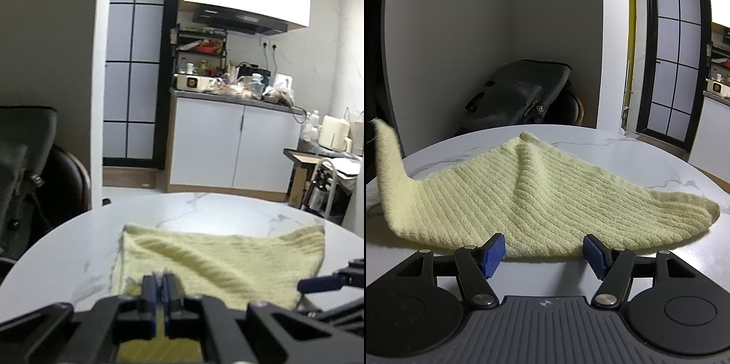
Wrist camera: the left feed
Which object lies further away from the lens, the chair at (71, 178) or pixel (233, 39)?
Pixel (233, 39)
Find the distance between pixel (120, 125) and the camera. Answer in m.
Roughly 2.55 m
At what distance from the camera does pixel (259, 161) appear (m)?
Roughly 2.20 m
